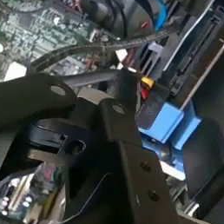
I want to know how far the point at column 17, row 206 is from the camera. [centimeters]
43.1 centimeters
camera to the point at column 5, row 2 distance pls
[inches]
13.0 inches
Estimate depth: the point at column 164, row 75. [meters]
0.217 meters
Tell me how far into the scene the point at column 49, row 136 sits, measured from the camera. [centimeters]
11.0 centimeters
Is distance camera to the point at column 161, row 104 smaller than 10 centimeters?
nope
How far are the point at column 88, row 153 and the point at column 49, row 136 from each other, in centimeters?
1.3 centimeters
